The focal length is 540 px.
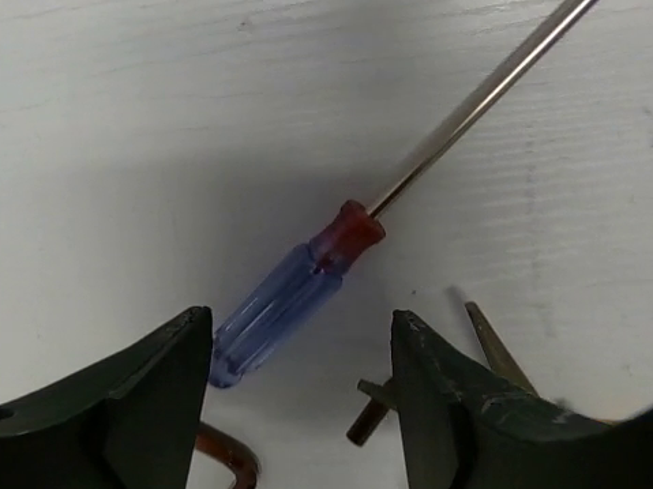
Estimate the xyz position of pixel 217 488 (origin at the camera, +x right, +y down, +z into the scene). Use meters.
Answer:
(-0.043, 0.097, 0.208)

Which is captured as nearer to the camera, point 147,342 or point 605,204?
point 147,342

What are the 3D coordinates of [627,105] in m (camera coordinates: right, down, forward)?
(0.076, -0.035, 0.135)

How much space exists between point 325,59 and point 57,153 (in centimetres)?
8.2

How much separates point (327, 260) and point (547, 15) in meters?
0.083

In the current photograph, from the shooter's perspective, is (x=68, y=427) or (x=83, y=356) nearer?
(x=68, y=427)

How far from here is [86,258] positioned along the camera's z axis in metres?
0.169

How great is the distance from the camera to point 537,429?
66 millimetres

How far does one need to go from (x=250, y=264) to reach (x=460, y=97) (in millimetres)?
77

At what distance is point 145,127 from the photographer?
149mm

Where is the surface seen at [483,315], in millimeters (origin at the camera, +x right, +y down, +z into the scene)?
(48, 22, 164)

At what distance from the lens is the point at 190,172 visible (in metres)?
0.153

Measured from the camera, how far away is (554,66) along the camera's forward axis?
0.436ft

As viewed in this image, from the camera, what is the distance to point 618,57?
0.131 meters

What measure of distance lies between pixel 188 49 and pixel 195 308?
68 mm

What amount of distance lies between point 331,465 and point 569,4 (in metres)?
0.165

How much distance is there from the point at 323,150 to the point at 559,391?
0.110 meters

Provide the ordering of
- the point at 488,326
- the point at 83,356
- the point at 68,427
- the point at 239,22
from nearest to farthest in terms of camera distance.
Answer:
the point at 68,427 → the point at 239,22 → the point at 488,326 → the point at 83,356

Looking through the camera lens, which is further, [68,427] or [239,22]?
[239,22]

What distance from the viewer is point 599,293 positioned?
15.8 centimetres

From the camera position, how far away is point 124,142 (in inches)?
5.95

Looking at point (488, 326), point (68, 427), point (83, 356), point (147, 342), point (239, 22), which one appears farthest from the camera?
point (83, 356)

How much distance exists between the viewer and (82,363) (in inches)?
7.38
